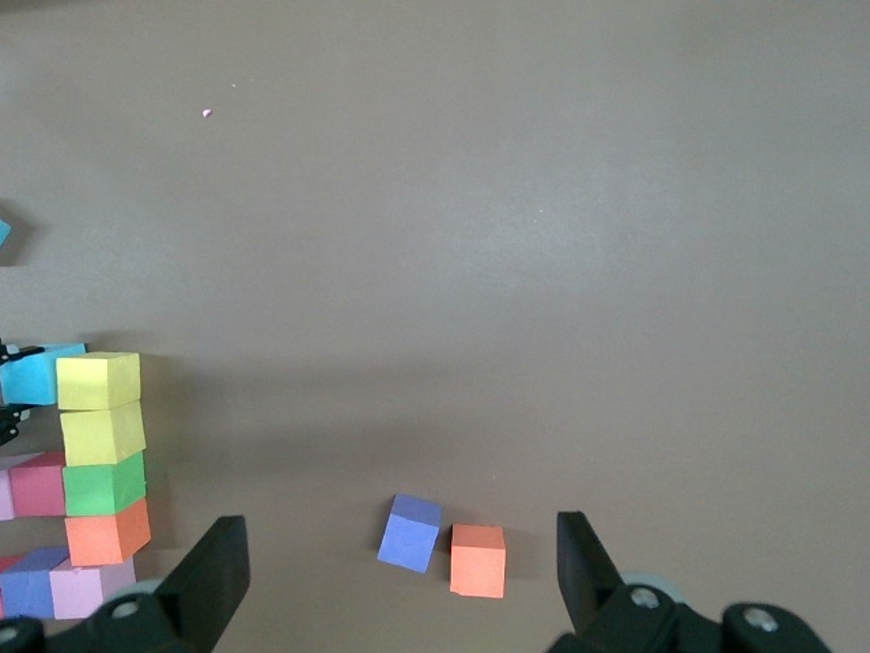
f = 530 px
**If the wrist turned the camera toward the green block seen at (98, 489), would it be turning left or right?**
left

**A horizontal scan of the image sees the purple block seen at (79, 588) before the orange block seen at (479, 551). At which edge, right or left, does the scan finish?**
right

**If I tell you to grab whichever is farther right in the image, which do you take, the orange block seen at (479, 551) or the green block seen at (98, 489)?**
the orange block

**Relative to the purple block seen at (79, 588), is steering to the left a move toward or away from it?**
toward

